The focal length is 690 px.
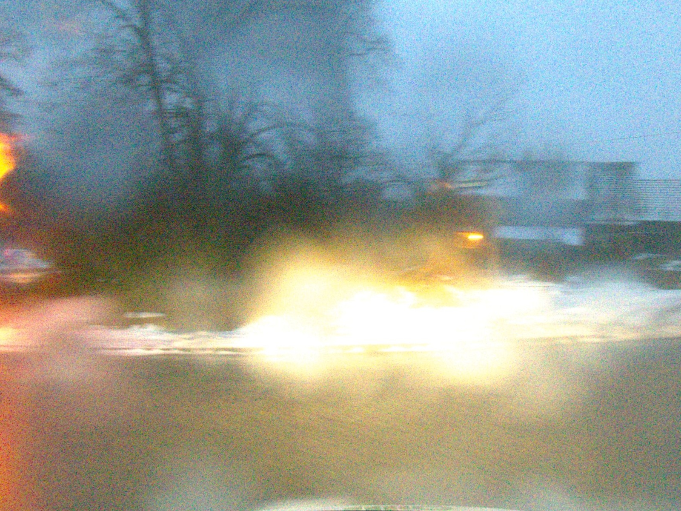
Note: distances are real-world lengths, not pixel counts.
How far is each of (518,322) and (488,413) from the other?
6.55 m

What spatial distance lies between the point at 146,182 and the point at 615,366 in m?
18.9

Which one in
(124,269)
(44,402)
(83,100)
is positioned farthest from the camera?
(83,100)

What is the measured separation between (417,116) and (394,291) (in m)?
9.41

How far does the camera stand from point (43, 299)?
18861 mm

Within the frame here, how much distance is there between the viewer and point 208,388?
882 cm

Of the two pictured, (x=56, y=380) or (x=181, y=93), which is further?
(x=181, y=93)

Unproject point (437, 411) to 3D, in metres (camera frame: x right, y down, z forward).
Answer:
(0.98, 1.50, 6.93)

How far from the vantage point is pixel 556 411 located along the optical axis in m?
6.54

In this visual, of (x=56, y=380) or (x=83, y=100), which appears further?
(x=83, y=100)

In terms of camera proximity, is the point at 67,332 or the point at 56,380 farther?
the point at 67,332

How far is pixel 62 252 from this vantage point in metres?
19.1

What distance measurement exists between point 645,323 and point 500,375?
5.23 m

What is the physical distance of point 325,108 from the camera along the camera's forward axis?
102 ft

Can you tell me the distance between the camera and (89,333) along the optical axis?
16.6 m

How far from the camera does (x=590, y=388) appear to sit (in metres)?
7.59

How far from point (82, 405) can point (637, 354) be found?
7363mm

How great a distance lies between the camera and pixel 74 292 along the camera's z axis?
18.2 metres

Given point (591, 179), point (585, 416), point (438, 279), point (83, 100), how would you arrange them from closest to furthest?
1. point (585, 416)
2. point (438, 279)
3. point (83, 100)
4. point (591, 179)

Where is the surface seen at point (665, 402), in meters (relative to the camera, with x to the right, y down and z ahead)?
(3.20, 1.38, 6.68)

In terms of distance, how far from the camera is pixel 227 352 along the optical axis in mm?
12904

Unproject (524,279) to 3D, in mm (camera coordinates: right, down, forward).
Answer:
(7730, 979, 28626)

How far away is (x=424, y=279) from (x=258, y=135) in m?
13.7
